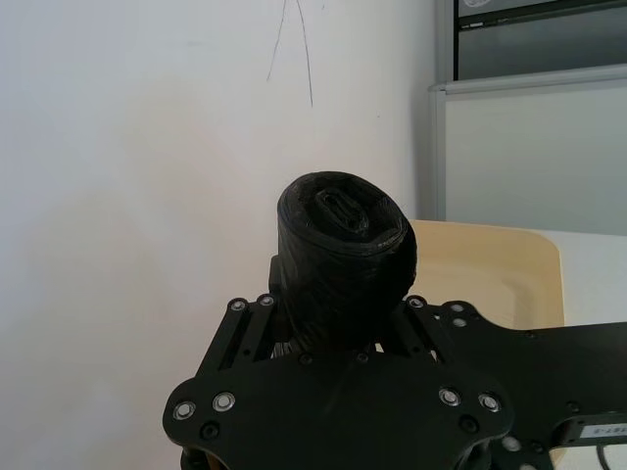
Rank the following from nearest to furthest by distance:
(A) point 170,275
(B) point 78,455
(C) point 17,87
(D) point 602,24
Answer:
(C) point 17,87 < (B) point 78,455 < (A) point 170,275 < (D) point 602,24

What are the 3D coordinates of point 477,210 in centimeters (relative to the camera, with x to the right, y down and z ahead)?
(41.6, -6.6, 97.0)

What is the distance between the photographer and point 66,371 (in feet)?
0.659

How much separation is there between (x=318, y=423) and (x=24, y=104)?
0.613 feet

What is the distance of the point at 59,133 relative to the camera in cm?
19.0

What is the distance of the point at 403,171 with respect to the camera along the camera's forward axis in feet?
2.875

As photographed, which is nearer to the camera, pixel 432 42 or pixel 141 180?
pixel 141 180

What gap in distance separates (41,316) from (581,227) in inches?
40.80

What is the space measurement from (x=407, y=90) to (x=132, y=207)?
0.754 metres

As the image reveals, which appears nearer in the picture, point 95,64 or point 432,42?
point 95,64

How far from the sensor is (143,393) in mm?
248

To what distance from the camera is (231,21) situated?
30.0cm

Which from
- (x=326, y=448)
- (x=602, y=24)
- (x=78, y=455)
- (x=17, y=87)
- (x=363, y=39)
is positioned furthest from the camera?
(x=602, y=24)

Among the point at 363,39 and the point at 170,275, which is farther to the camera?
the point at 363,39

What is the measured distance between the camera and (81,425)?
0.209m

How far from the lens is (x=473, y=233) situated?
594 mm

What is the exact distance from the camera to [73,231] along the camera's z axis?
0.204m

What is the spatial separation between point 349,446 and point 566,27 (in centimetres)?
138.9

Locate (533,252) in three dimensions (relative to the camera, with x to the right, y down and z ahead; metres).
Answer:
(0.322, 0.023, 0.559)

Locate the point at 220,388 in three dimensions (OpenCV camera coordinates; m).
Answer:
(-0.026, 0.042, 0.107)

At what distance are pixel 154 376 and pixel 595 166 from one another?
95.7 cm

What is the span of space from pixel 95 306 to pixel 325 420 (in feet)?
0.567

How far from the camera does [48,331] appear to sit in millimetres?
192
